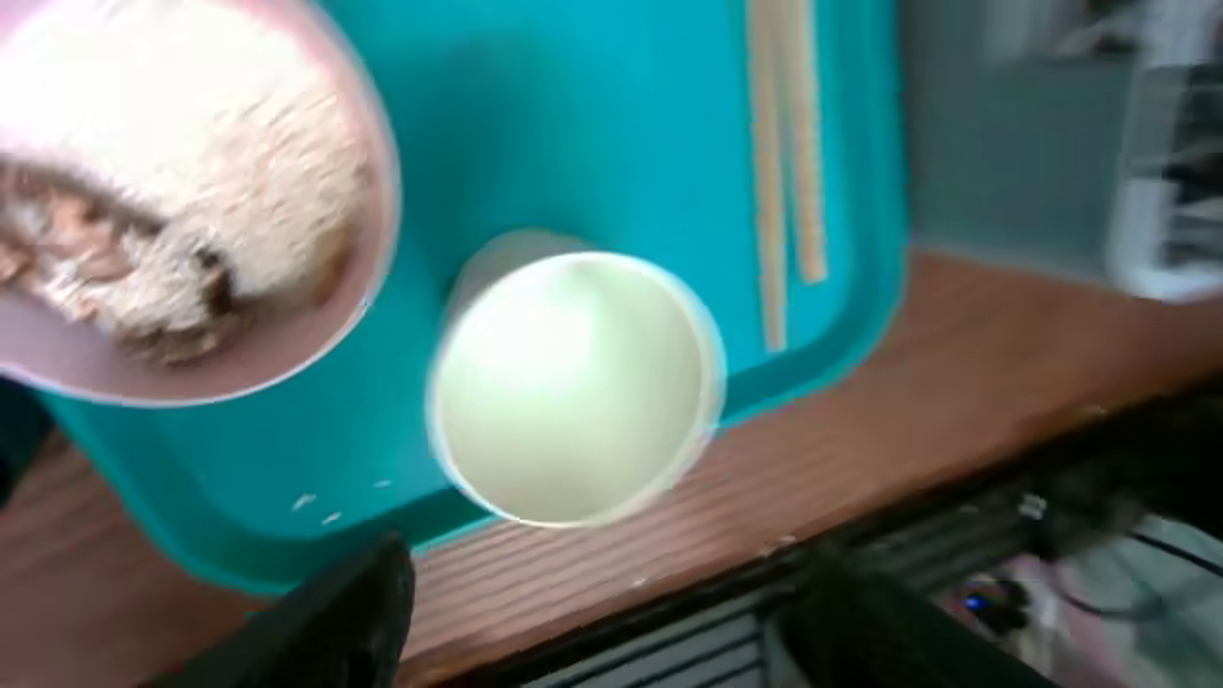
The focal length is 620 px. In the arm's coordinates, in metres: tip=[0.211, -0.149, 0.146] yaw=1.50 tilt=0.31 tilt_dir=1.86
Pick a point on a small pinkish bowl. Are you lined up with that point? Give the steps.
Small pinkish bowl: at (58, 356)
Going straight down, the gripper lands at: (495, 302)
Gap right in the image ≈ -0.119 m
Gap up in the image ≈ 0.006 m (as if seen from straight overhead; perspective puts the point's pixel below the landing spot)
Image right, in the arm's axes = (cos(yaw), sin(yaw)) = (cos(1.50), sin(1.50)) = (0.071, 0.997)
Image up, in the arm's axes = (-sin(yaw), cos(yaw)) = (-0.997, 0.071)
Move = gap right × image right + gap up × image up = -0.119 × (0.071, 0.997) + 0.006 × (-0.997, 0.071) = (-0.014, -0.118) m
Goal = tip + move = (0.211, -0.149) + (-0.014, -0.118) = (0.197, -0.267) m
Distance to move = √((-0.014)² + (-0.118)²) = 0.119 m
Lined up (within 0.02 m)? 0.119 ≥ 0.02, so no
